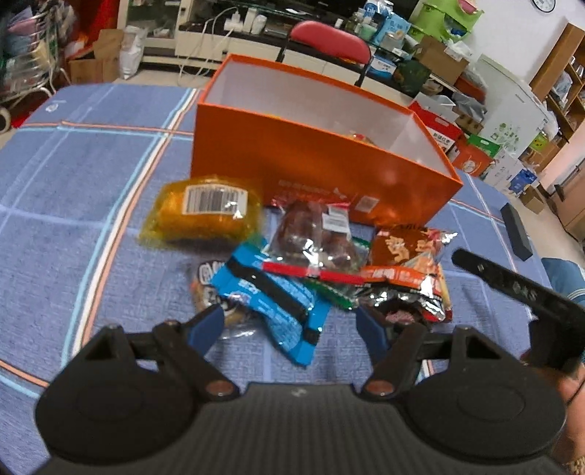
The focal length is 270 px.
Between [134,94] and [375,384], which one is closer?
[375,384]

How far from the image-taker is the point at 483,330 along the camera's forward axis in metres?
0.297

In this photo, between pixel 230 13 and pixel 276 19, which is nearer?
pixel 230 13

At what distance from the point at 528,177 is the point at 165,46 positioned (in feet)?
9.665

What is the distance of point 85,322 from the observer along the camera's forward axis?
16.0 centimetres

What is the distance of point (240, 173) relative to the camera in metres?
0.247

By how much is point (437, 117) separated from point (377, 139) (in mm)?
1228

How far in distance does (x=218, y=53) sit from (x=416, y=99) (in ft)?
3.715

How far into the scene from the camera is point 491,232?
1.516 feet

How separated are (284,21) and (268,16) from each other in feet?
0.339

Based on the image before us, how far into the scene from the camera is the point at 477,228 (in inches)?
17.36

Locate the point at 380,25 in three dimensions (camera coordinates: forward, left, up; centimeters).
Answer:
(113.4, -44.7, 123.4)

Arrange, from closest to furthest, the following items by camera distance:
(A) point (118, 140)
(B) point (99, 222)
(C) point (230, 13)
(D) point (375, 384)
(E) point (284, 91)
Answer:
(D) point (375, 384)
(B) point (99, 222)
(A) point (118, 140)
(E) point (284, 91)
(C) point (230, 13)

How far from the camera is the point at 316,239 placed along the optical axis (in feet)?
0.726

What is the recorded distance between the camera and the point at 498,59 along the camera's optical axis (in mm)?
1435

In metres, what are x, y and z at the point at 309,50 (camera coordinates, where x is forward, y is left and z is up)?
(1.174, -0.039, 1.009)

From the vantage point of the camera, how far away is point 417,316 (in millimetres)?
232

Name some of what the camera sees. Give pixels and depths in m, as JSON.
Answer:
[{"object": "orange box", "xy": [322, 164], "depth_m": 0.246}]
